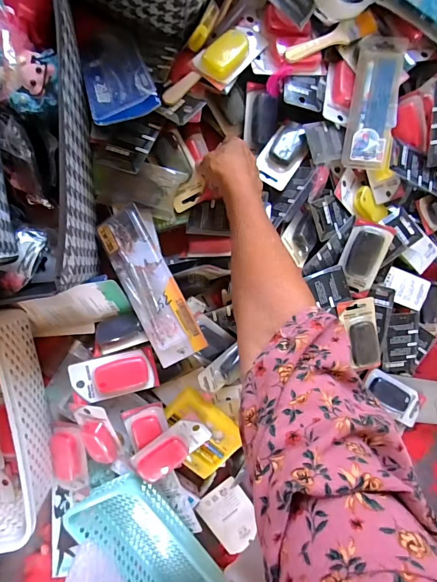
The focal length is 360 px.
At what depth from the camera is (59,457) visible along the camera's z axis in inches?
19.23

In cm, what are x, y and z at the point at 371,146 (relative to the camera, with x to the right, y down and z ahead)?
(21.0, -19.8, 48.8)

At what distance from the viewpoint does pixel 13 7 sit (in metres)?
0.378

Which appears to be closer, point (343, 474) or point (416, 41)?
point (343, 474)

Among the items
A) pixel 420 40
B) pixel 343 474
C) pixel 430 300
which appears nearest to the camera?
pixel 343 474

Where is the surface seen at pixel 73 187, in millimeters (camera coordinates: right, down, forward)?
(-152, -109, 371)

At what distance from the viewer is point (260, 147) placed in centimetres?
52.0

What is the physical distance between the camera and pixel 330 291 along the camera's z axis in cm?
52.0

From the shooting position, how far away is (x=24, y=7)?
37.5 centimetres

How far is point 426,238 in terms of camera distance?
546 millimetres

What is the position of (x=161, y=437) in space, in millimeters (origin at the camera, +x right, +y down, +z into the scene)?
(-77, 198, 480)

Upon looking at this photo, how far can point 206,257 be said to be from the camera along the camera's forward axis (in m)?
0.501

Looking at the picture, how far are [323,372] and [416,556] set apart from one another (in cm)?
11.3

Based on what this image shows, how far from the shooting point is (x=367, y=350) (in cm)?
51.8

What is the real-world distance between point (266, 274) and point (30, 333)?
1.203 feet

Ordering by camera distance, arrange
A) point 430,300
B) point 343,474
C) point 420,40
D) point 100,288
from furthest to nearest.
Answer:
point 430,300 > point 420,40 > point 100,288 > point 343,474

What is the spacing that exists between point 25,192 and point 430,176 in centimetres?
54.2

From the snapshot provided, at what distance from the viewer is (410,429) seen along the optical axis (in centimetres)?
60.9

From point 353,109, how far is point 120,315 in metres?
0.431

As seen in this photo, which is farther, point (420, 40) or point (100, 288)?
point (420, 40)

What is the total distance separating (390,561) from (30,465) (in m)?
0.426

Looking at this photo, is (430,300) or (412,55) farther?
(430,300)

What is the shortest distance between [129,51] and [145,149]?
4.64 inches
